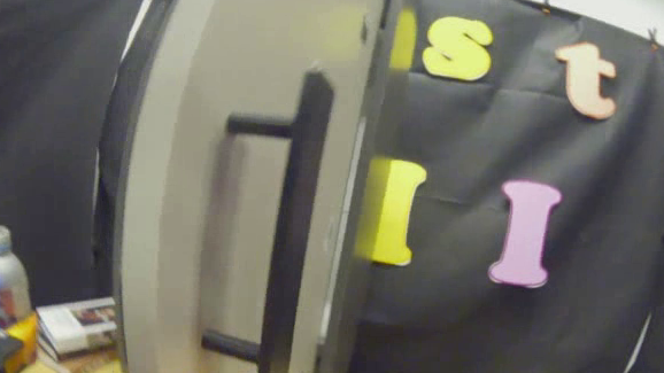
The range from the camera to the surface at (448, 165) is 932 mm.
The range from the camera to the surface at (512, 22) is 930 mm.
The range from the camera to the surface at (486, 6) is 955 mm.
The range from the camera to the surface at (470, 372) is 853 mm.
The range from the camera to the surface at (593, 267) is 802 mm.
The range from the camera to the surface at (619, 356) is 731 mm.
